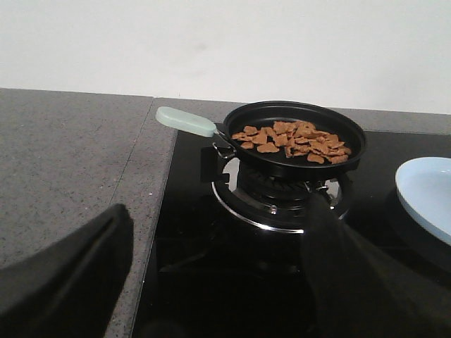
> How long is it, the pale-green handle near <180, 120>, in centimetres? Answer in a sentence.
At full length, the pale-green handle near <180, 120> measures close to 6.3 cm.
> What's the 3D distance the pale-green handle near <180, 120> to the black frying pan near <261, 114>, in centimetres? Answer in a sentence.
Taking depth into account, the pale-green handle near <180, 120> and the black frying pan near <261, 114> are 15.3 cm apart.
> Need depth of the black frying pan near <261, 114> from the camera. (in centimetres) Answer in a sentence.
In camera coordinates, the black frying pan near <261, 114> has a depth of 46.8 cm.
